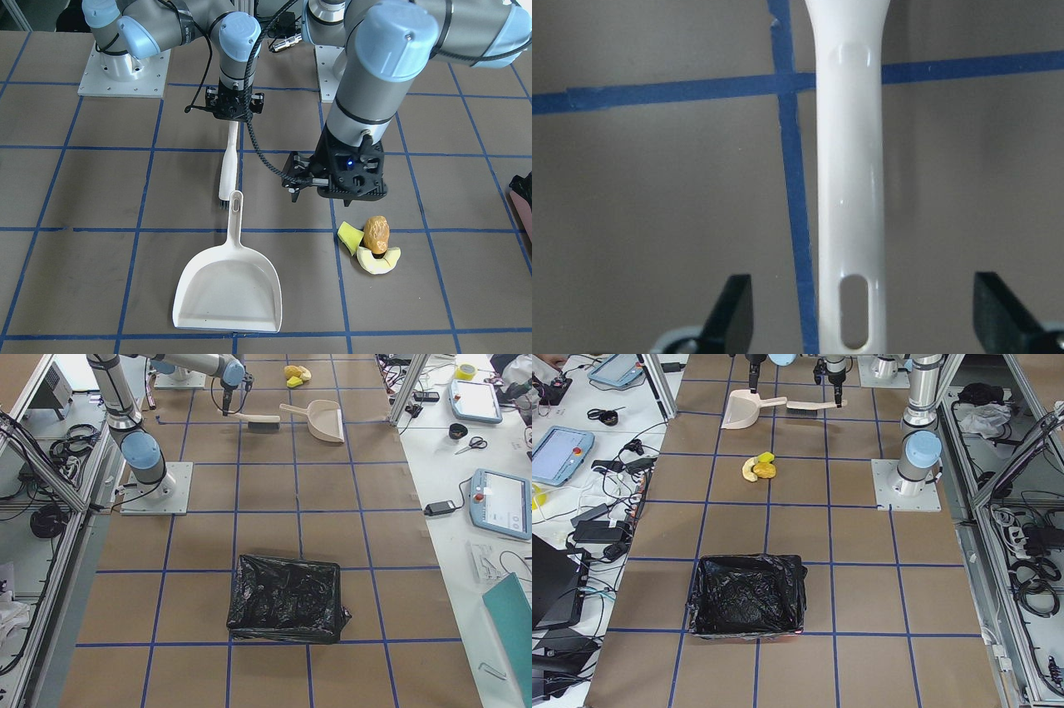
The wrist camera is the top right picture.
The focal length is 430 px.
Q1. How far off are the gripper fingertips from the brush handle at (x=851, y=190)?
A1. 4.2 centimetres

